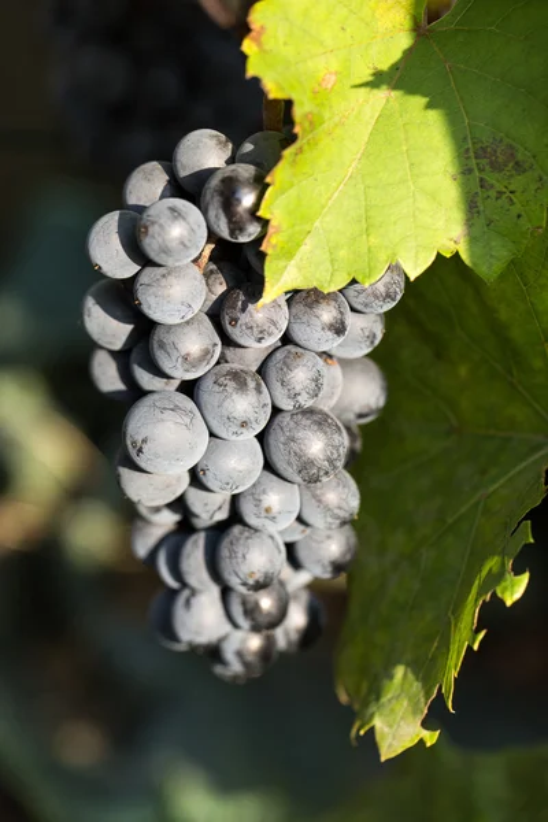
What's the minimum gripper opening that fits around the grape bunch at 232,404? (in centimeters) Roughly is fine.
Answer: about 5 cm
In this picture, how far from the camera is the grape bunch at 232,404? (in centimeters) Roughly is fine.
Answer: about 26 cm
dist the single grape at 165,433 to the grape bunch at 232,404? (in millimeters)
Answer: about 14 mm
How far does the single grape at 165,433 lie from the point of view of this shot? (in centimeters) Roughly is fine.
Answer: about 26 cm
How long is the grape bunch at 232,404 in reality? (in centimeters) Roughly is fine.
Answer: about 10 cm
